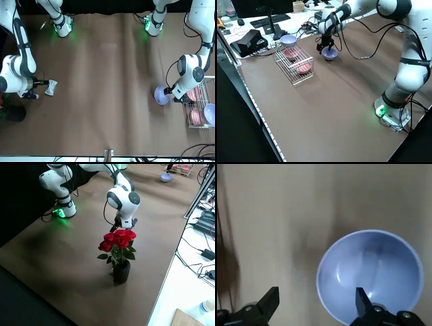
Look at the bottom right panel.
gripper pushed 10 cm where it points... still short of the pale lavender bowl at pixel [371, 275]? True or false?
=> False
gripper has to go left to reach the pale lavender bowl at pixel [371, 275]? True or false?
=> False
